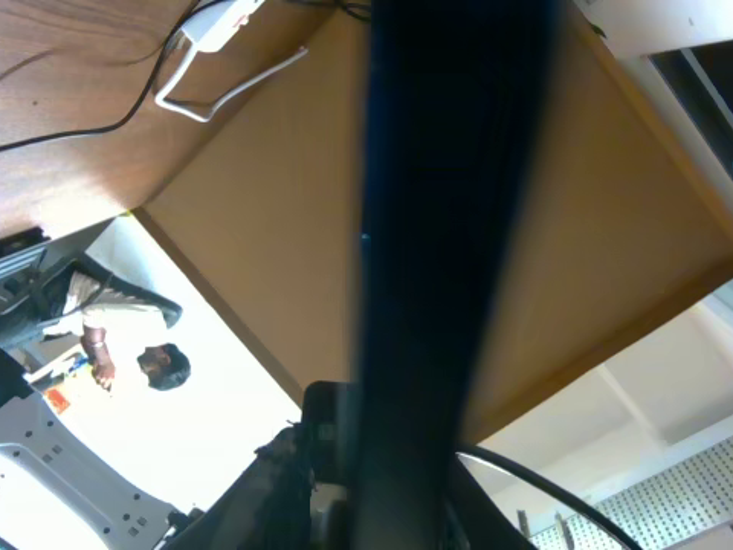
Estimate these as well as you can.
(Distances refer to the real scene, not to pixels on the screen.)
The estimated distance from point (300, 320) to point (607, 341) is 0.60 metres.
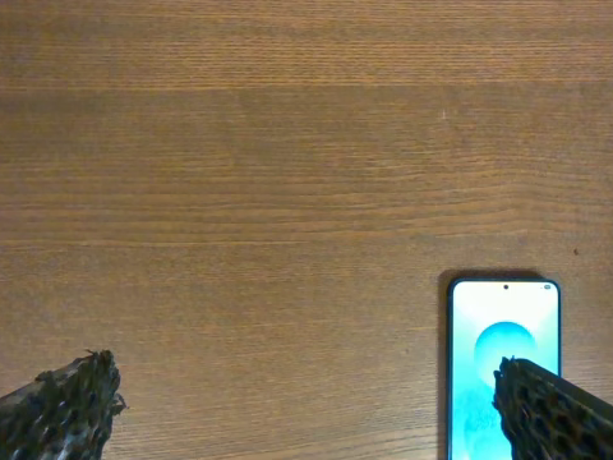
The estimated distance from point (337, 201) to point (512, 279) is 0.13 metres.
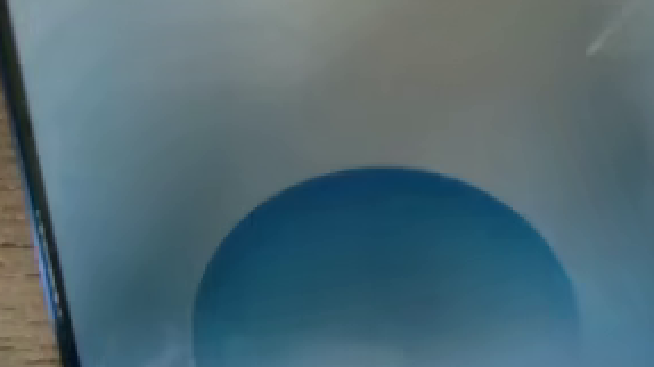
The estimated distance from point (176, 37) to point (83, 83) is 0.01 metres.
